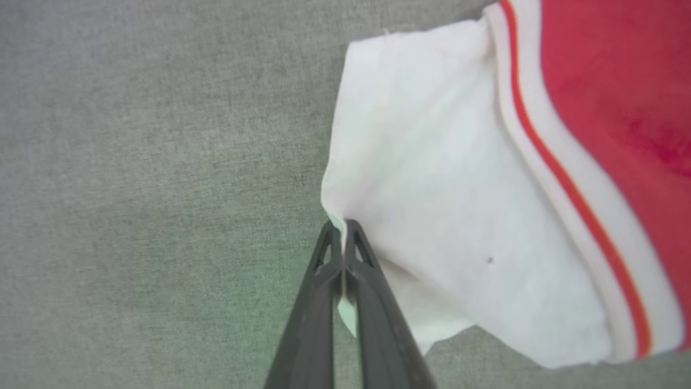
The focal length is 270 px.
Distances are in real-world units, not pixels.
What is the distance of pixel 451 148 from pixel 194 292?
119 mm

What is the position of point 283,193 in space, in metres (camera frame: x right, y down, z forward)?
(-0.025, 0.002, 0.107)

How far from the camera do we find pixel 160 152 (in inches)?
4.42

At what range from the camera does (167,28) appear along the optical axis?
114 mm

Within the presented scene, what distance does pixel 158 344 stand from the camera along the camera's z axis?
0.375 feet

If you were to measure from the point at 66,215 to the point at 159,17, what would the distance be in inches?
3.98

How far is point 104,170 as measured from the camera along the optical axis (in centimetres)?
11.5

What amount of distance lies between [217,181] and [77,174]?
0.233ft

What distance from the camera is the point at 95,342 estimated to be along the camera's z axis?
117 mm

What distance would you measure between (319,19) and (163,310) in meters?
0.140

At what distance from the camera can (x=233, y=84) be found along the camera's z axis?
110mm

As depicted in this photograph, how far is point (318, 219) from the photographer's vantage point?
0.106m

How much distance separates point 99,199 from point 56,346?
0.078 meters

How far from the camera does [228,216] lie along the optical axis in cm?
10.9

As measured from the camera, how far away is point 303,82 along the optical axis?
10.7 centimetres

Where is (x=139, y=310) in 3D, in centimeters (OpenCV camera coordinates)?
(-9.1, 5.5, 11.4)

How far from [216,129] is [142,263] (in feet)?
0.220

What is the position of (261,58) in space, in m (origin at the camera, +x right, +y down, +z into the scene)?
(-0.034, -0.053, 0.109)
